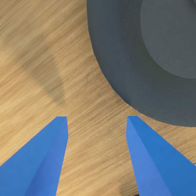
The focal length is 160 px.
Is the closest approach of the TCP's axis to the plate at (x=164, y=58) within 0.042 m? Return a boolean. False
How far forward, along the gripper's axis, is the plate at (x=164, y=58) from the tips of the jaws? Approximately 0.018 m
